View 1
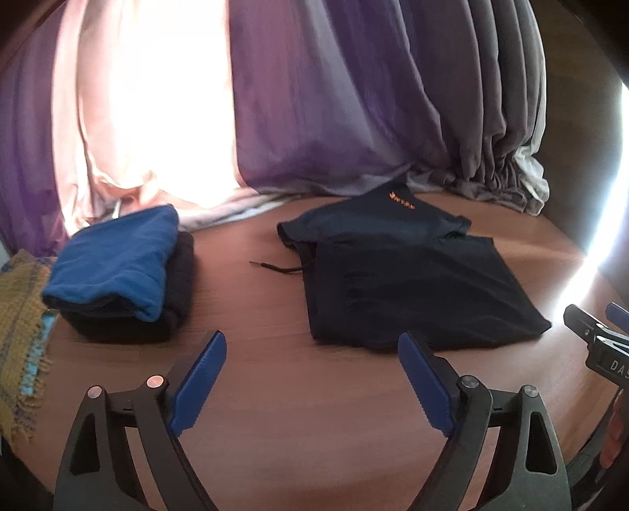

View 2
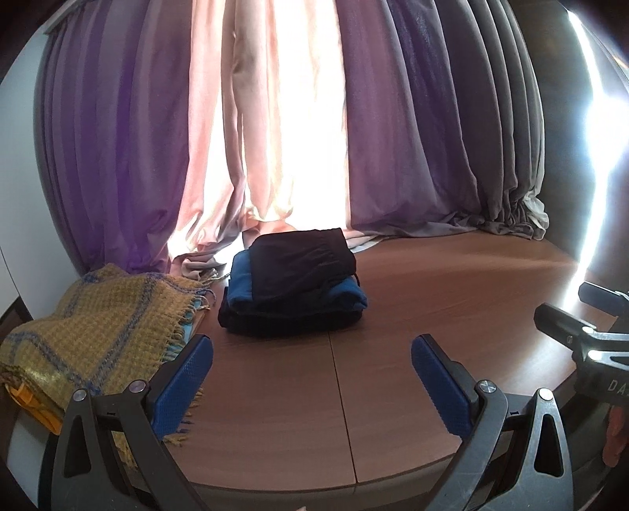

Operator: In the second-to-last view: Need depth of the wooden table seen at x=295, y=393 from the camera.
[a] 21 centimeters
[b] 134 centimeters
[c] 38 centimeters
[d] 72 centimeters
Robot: a
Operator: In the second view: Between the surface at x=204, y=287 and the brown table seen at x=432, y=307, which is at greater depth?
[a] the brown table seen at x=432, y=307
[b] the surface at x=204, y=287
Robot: b
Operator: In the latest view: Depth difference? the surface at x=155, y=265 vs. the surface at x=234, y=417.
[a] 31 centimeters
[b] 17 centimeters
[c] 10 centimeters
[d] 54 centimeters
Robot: a
